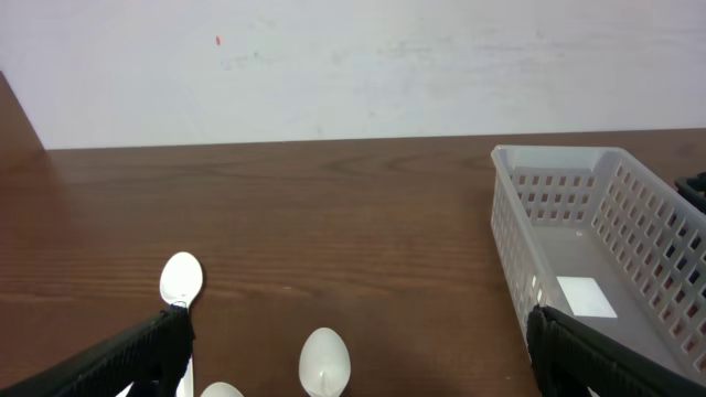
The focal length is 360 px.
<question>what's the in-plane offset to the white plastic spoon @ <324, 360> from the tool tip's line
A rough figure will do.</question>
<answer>Left 2 cm; down 15 cm</answer>
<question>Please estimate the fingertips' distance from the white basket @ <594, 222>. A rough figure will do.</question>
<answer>37 cm</answer>
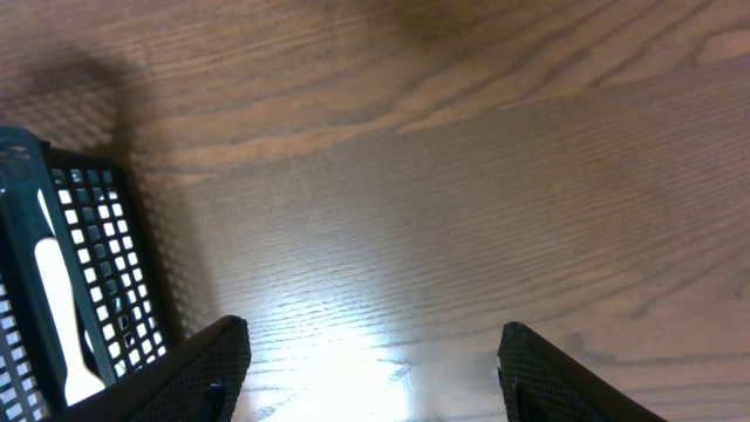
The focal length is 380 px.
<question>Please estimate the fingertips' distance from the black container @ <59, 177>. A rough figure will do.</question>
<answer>23 cm</answer>
